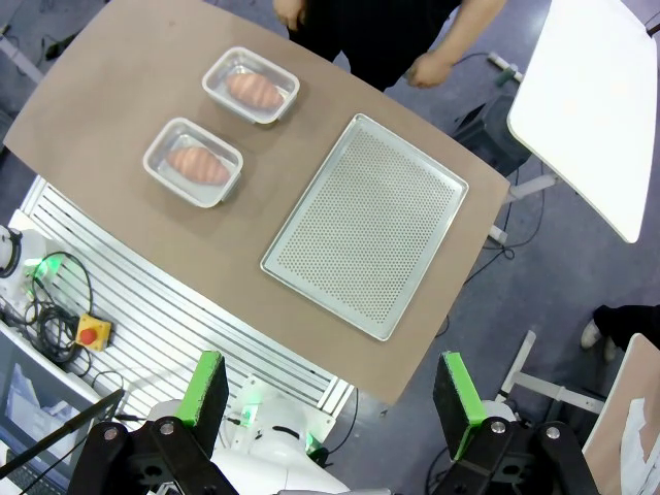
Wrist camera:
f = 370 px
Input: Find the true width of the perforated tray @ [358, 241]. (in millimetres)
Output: 301
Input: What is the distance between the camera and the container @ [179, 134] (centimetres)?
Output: 73.0
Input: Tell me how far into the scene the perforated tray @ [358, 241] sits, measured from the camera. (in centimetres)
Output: 77.8
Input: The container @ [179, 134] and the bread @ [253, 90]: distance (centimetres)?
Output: 18.9
